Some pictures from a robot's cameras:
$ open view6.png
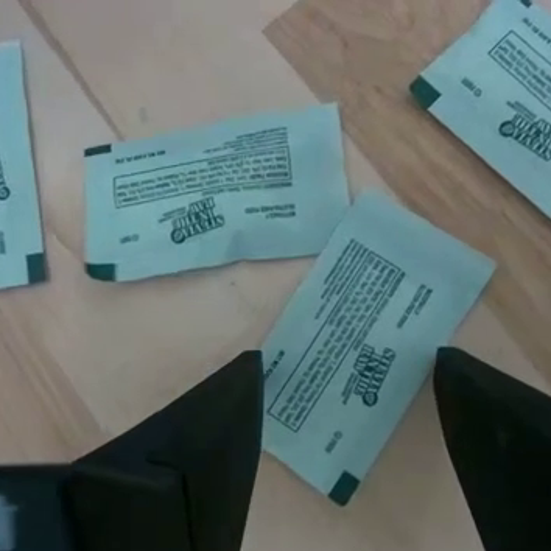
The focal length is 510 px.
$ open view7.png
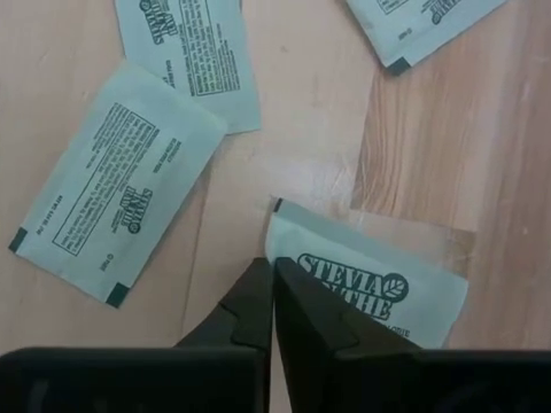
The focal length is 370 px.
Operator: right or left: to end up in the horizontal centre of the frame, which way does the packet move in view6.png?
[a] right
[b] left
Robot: b
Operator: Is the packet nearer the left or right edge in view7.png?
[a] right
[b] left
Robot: b
